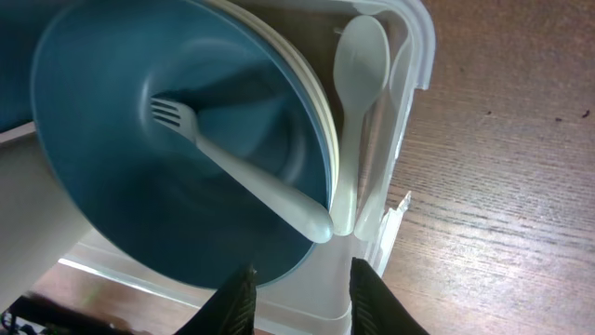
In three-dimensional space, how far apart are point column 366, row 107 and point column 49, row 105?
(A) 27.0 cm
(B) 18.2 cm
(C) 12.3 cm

(B) 18.2 cm

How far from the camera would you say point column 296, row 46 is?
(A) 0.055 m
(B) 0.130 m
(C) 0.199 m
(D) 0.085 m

(C) 0.199 m

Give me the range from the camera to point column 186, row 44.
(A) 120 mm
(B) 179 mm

(B) 179 mm

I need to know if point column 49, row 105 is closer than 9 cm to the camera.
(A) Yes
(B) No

(B) No

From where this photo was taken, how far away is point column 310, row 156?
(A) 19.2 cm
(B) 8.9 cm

(A) 19.2 cm

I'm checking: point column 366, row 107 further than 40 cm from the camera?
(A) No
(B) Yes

(A) No

